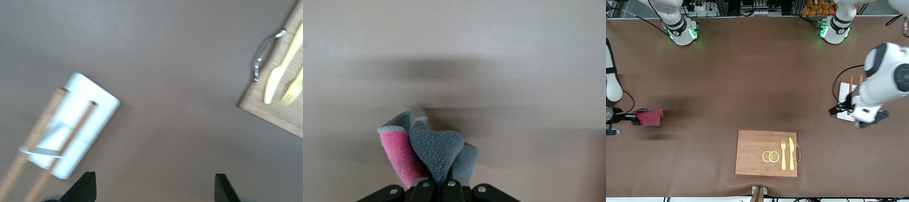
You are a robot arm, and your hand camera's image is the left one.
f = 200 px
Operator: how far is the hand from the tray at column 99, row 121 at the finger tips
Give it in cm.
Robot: Around 31.0cm.
